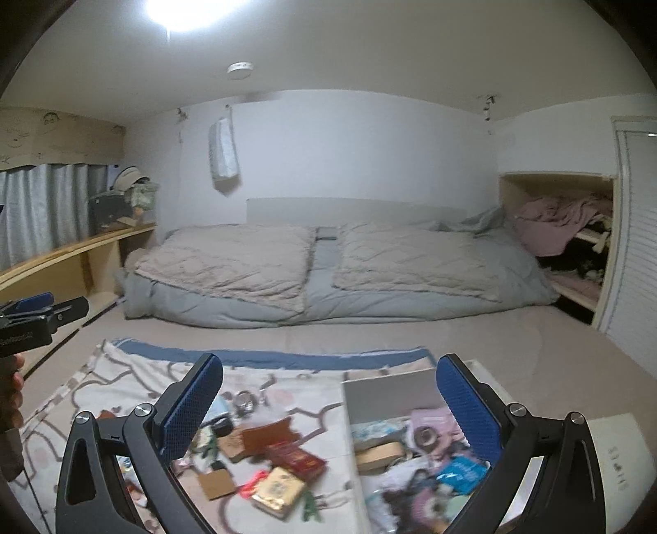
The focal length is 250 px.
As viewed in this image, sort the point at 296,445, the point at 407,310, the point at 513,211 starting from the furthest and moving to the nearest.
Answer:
the point at 513,211, the point at 407,310, the point at 296,445

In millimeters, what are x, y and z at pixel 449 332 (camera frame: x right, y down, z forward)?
(388, 164, 759)

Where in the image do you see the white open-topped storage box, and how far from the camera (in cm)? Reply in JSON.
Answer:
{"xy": [384, 390], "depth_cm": 41.0}

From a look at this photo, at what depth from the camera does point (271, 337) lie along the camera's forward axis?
0.764 metres

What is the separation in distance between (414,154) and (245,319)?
42.90 inches

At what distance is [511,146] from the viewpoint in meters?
0.982

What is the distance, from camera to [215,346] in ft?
2.266

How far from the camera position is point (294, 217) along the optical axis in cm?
117.2

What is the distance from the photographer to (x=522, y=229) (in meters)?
1.023

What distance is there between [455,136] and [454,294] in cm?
89.0

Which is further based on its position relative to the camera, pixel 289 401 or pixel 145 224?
pixel 145 224

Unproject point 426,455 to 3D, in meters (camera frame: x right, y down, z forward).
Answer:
(0.160, 0.290, 0.331)

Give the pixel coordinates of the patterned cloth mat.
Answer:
[103,382]

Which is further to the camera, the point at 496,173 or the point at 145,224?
the point at 496,173

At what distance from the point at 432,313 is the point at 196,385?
866 millimetres

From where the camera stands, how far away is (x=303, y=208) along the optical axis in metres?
1.163

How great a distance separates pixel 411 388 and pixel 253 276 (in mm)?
646

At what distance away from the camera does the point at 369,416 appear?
1.395 ft

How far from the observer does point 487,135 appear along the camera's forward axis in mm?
1078
